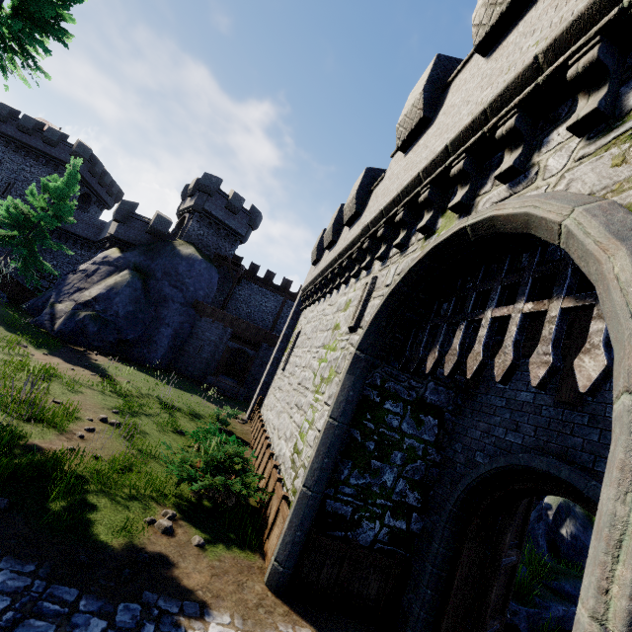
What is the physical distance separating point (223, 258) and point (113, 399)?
19.9 meters

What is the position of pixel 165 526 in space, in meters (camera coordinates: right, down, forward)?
(-2.87, 4.02, 6.02)

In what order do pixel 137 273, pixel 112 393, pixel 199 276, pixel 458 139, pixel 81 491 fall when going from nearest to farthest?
pixel 458 139 → pixel 81 491 → pixel 112 393 → pixel 137 273 → pixel 199 276

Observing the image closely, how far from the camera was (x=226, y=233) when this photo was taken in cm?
3144

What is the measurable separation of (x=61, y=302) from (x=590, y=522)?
32038mm

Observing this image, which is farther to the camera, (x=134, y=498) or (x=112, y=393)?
(x=112, y=393)

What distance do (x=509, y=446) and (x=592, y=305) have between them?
3.38 metres

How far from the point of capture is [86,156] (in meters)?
34.8

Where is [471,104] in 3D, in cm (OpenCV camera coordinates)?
(272, -370, 552)

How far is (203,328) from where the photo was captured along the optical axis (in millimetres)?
25453

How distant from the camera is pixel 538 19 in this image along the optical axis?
175 inches

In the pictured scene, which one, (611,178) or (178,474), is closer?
(611,178)

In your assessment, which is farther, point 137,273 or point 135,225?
point 135,225

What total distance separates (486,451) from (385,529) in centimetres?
257

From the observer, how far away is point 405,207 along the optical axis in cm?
709

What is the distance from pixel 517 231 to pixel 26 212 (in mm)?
29388

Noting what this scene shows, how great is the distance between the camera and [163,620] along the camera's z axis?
167 inches

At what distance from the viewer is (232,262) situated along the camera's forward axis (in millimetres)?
30453

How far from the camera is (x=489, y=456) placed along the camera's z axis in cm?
580

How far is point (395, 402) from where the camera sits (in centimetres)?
673

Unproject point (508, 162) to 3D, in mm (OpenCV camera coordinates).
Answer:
(2562, -2048, 4215)

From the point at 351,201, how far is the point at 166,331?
59.0ft

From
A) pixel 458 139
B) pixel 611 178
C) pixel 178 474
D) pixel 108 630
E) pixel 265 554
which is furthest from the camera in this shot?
pixel 178 474
